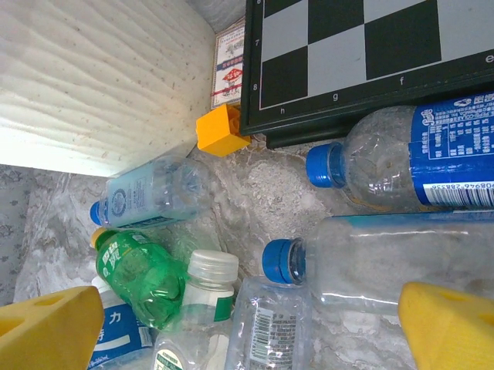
- Which side of the blue-labelled bottle near (432, 153) is its near side to the gripper, right or left, as the camera sees it?
= left
- If the blue-labelled bottle near (432, 153) tows the green bottle near (139, 277) behind it, which way is the pair heading in the image, left or right?
= right
- If the photo were a map with north at the top, would the white-capped bottle near (204, 282) be north of the small yellow cube near (220, 130)?
= no
- Which direction should the blue cap near (277, 261) be nudged, right or left, to bring it sideways toward the green bottle near (139, 277) in the picture?
= left
